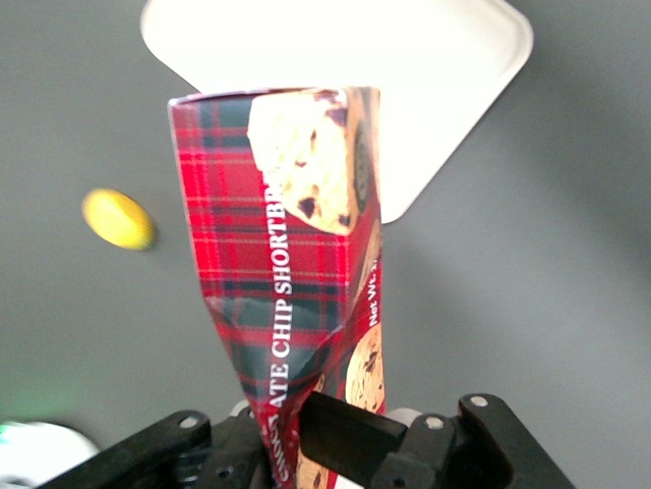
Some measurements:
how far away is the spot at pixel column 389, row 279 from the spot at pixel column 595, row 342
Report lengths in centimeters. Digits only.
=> 24.1
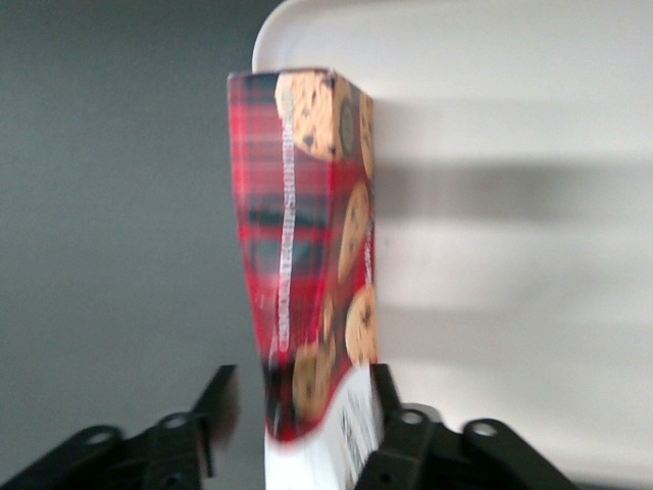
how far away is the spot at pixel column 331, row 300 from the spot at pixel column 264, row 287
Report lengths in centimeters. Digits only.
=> 2.2
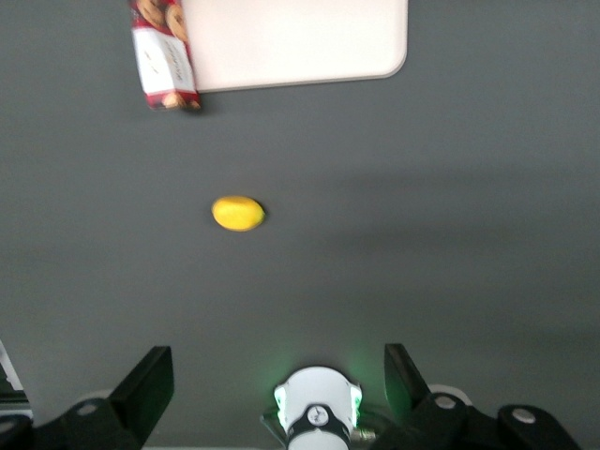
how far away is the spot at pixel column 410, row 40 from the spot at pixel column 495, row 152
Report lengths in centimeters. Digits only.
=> 21.6
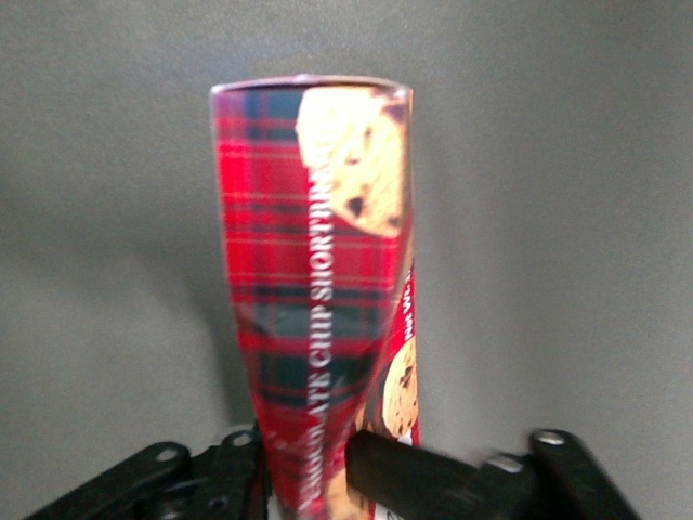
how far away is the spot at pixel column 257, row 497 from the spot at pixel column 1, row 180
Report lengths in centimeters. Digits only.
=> 11.4
